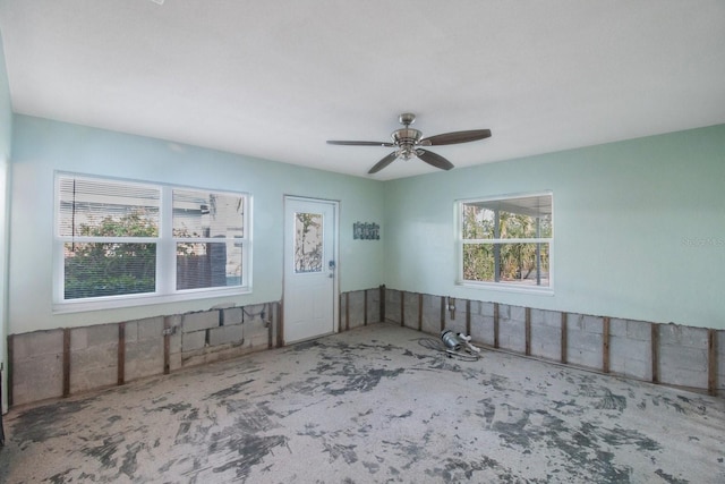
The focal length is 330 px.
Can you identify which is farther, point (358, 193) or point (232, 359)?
point (358, 193)

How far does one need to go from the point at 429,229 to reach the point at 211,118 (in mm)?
3534

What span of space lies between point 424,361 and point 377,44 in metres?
3.49

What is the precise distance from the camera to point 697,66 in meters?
2.12

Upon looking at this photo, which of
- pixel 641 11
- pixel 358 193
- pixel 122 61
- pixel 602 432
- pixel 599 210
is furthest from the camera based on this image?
pixel 358 193

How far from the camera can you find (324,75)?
7.41ft

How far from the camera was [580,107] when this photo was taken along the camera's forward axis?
277 centimetres

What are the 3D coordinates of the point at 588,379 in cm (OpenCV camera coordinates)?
(244, 148, 358)

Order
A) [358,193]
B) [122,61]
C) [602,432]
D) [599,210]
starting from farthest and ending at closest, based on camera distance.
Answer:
1. [358,193]
2. [599,210]
3. [602,432]
4. [122,61]

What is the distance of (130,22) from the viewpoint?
173cm

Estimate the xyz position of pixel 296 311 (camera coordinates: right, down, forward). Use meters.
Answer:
(-0.98, 1.02, 4.89)

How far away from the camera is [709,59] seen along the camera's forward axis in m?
2.04

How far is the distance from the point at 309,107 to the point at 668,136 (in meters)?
3.64

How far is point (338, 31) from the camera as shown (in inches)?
70.6

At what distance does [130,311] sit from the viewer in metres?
3.44

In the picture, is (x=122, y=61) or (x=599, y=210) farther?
(x=599, y=210)

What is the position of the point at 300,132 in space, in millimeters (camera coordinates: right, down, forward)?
(-636, -1132, 3414)

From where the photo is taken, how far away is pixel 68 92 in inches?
100

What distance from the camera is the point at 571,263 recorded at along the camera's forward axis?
158 inches

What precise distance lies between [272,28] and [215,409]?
2934mm

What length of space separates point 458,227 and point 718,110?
2.92 m

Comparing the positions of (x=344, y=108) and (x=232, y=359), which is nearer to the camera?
(x=344, y=108)

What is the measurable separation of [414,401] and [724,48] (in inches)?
128
